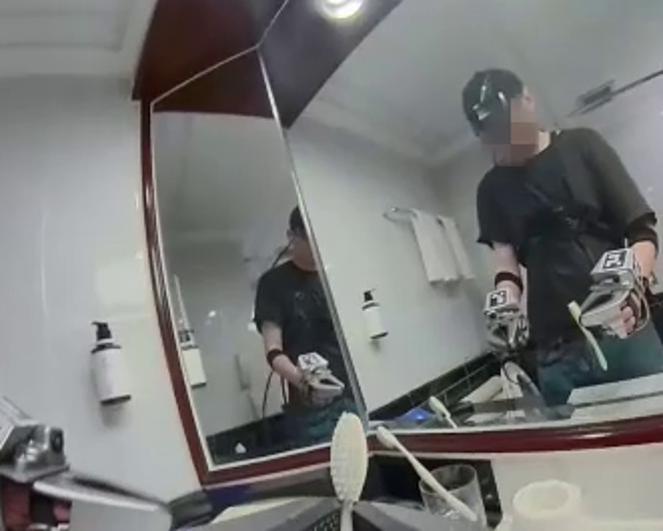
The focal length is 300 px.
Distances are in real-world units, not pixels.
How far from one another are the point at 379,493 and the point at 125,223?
0.83 m

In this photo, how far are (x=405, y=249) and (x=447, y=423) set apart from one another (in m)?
1.03

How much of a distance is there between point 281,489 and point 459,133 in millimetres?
2054

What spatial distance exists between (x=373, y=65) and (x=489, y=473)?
57.91 inches

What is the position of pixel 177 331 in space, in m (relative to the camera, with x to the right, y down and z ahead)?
(-0.351, 0.136, 0.634)

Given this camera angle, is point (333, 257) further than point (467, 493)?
Yes

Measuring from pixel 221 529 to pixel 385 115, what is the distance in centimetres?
175.6

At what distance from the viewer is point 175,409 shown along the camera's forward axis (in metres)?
0.56

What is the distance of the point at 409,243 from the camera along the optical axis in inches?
55.74

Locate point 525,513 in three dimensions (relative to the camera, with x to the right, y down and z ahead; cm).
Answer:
(16.9, 20.3, 17.0)

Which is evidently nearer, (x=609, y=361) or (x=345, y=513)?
(x=345, y=513)

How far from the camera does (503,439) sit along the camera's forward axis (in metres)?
0.30

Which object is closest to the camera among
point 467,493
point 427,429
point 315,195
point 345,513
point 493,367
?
point 345,513

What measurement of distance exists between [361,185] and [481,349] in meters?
1.07

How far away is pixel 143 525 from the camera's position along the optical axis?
0.14 metres

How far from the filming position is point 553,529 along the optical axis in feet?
0.48

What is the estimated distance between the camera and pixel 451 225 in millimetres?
1647

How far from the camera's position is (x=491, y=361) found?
153.3 centimetres

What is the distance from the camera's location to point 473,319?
155.0cm

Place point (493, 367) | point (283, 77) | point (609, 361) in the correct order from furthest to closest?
point (493, 367)
point (283, 77)
point (609, 361)

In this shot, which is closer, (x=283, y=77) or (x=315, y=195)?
(x=283, y=77)

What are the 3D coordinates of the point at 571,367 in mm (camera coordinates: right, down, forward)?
(703, 262, 692)

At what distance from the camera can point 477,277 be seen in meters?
1.77
